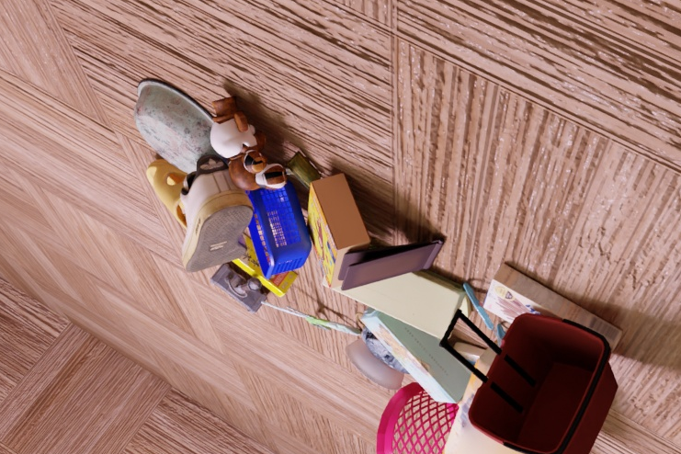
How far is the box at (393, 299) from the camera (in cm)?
107.1
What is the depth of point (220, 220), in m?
1.05
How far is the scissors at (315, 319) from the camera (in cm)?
139.0
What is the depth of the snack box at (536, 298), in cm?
94.3
